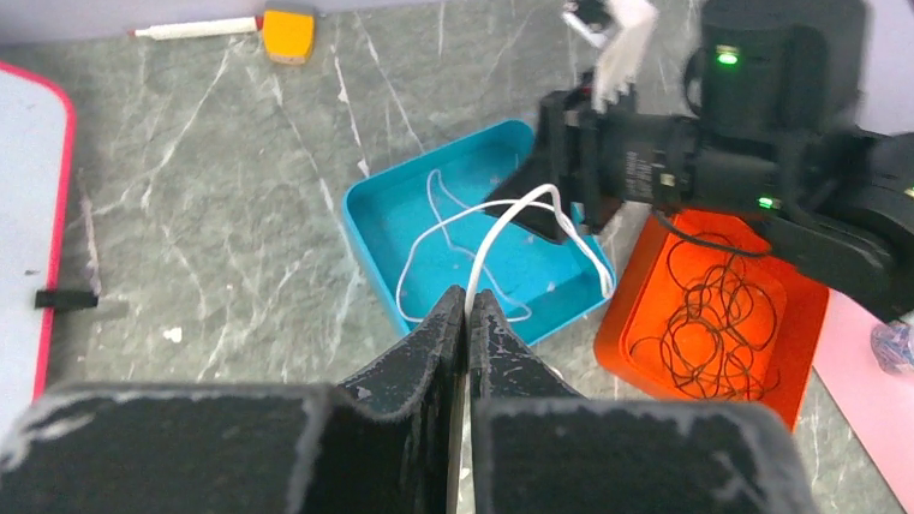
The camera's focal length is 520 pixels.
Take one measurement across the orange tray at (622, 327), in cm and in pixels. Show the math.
Physical span ≈ 19.8 cm
Edges: (618, 293), (812, 362)
Apparent span = √((812 − 618)² + (362 − 293)²) = 206 px
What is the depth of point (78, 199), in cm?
41.3
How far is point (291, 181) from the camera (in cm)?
46.0
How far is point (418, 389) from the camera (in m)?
0.074
